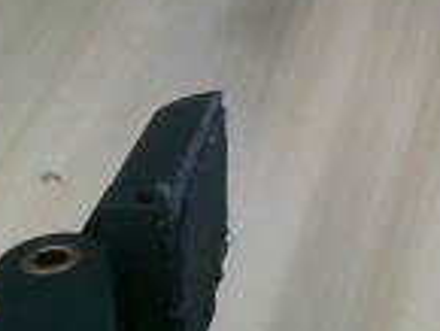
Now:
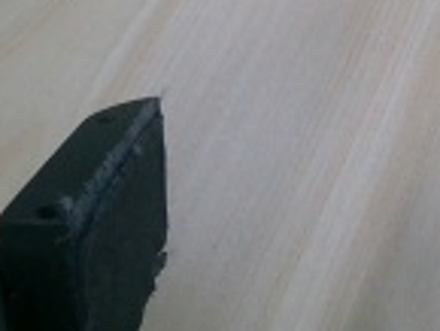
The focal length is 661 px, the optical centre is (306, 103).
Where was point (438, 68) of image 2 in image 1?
[395, 228]
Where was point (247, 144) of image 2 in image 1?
[237, 314]
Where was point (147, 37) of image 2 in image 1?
hidden
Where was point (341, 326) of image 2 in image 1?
out of view
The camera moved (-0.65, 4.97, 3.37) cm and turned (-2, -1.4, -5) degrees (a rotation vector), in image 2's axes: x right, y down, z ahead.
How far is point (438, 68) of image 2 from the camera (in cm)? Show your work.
Same point in image 1: (395, 228)
Lens distortion: small
With the camera's turn undone = (395, 228) rotated by (2, 1.4, 5) degrees = (401, 213)
Parallax in y = 213 - 68 = 145 px
Pixels from centre = 213 - 103 = 110 px
Depth = (focal length · move down - pixels from centre · move ahead) / parallax = (661 · 4.97 - 110 · 3.37) / 145 = (3285.17 - 370.7) / 145 = 2914.47 / 145 = 20.1 cm
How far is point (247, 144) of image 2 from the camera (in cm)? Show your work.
Same point in image 1: (237, 314)
Lens distortion: small
With the camera's turn undone = (237, 314) rotated by (2, 1.4, 5) degrees = (237, 282)
Parallax in y = 282 - 144 = 138 px
Pixels from centre = 282 - 103 = 179 px
Depth = (focal length · move down - pixels from centre · move ahead) / parallax = (661 · 4.97 - 179 · 3.37) / 138 = (3285.17 - 603.23) / 138 = 2681.94 / 138 = 19.4 cm
